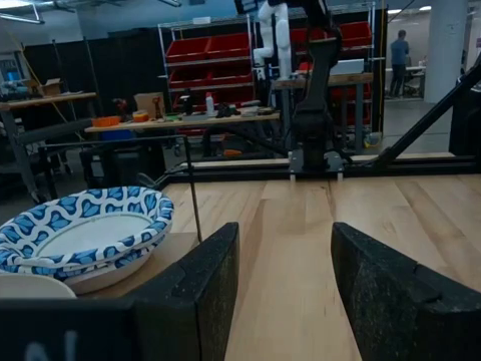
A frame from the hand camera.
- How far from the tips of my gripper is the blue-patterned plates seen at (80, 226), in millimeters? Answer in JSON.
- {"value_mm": 401}
